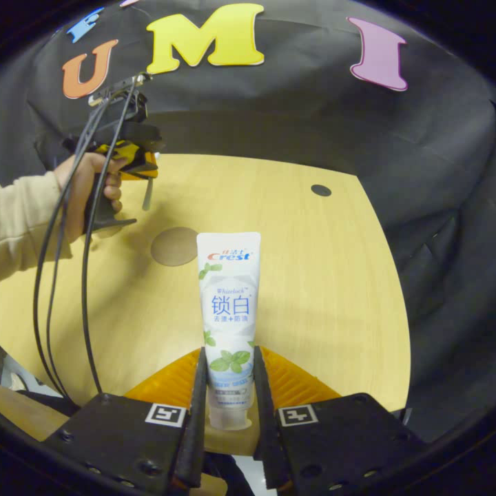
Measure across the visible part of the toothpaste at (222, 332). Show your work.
Real span ≈ 3.0 cm
Edge pixels: (203, 332), (255, 332)
Apparent span = 255 − 203 = 52 px
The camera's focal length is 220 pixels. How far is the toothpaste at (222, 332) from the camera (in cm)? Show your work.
Depth = focal length × real span ÷ apparent span = 220 × 3.0 ÷ 52 = 12.7 cm
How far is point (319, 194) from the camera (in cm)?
48.9
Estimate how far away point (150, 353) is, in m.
0.268
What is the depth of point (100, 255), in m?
0.381
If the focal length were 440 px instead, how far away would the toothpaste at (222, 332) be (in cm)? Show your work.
Depth = focal length × real span ÷ apparent span = 440 × 3.0 ÷ 52 = 25.4 cm
